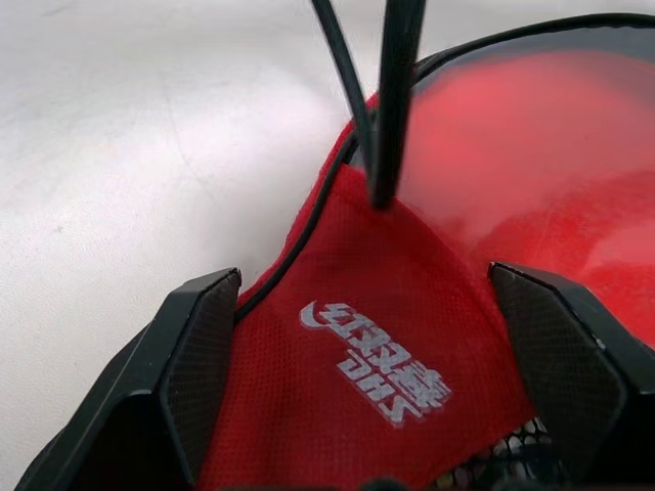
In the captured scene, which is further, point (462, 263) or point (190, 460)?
point (462, 263)

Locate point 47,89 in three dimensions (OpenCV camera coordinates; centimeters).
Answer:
(-11.3, -6.4, 16.5)

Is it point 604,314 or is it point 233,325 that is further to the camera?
point 233,325

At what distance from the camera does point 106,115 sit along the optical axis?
0.521 ft

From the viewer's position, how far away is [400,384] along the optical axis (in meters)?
0.086

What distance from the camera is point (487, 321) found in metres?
0.095

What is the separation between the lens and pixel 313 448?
79mm

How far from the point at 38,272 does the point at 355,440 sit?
0.104 meters

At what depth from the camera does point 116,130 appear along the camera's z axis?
0.155 meters

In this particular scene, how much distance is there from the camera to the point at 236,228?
13.1cm

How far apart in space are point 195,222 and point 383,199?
0.063 metres

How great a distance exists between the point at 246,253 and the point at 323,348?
0.048 m

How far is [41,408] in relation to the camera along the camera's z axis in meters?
0.097

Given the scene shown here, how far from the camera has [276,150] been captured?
151 mm

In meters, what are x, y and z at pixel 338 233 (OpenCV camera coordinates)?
(0.005, -0.003, 0.108)

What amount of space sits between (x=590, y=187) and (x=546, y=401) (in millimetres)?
73

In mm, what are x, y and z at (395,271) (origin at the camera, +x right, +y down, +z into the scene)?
(19, 7, 103)

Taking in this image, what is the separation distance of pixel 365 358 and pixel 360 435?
0.053ft

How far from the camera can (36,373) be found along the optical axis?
0.102 meters

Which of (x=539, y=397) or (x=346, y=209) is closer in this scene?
(x=539, y=397)

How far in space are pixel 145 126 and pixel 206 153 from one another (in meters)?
0.029
